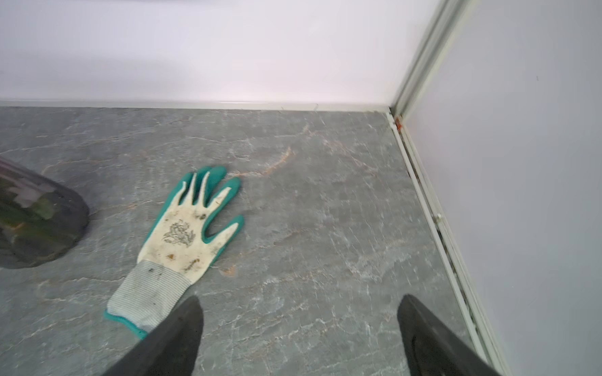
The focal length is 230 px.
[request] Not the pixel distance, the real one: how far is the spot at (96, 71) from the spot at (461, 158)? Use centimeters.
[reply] 64.5 centimeters
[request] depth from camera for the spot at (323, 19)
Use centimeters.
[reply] 37.3 centimeters
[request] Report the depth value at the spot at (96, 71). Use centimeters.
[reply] 40.1 centimeters
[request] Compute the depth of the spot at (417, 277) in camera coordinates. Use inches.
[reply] 13.1 inches
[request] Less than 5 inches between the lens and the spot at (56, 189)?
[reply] Nope
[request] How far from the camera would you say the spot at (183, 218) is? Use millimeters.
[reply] 325 millimeters
